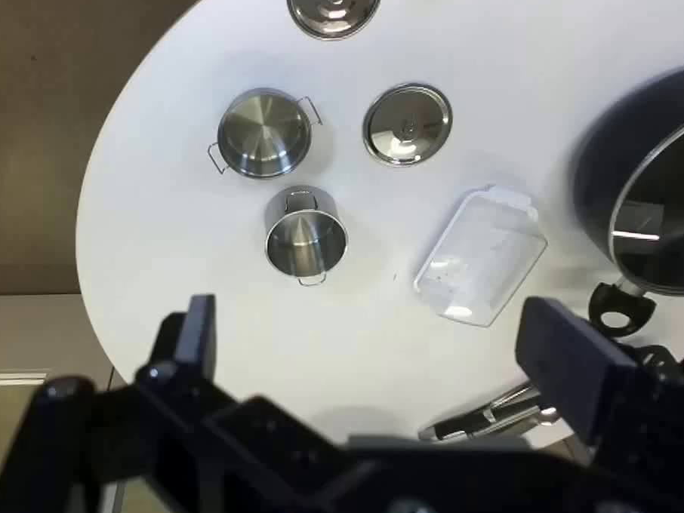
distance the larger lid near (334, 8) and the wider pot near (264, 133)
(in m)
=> 0.147 m
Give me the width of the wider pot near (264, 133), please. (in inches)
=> 4.1 in
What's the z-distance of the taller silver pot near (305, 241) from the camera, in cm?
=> 67.2 cm
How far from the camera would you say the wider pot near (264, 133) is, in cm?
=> 62.2 cm
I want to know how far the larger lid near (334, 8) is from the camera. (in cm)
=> 55.3 cm
